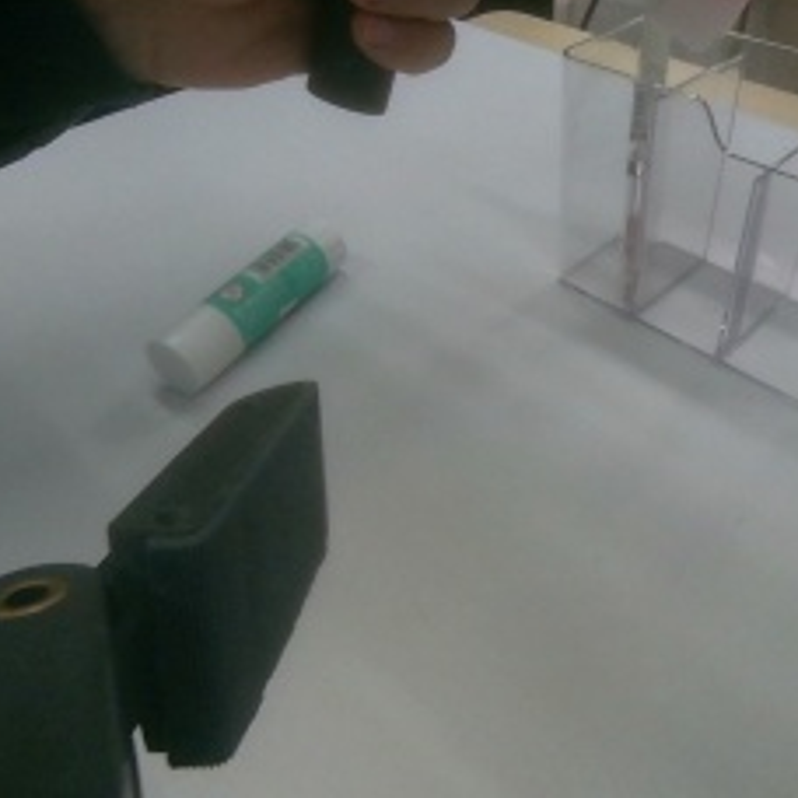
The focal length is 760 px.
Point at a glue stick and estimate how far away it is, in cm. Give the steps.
Pixel: (246, 306)
Edge pixels: (161, 381), (330, 240)
Apparent size = √((330 − 161)² + (381 − 240)²) = 220 px
True size ≈ 9.3 cm
Distance from the camera = focal length × true size / apparent size = 760 × 9.3 / 220 = 32.1 cm
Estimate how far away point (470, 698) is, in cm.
20.7
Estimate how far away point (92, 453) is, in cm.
27.3
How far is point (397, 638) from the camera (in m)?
0.219
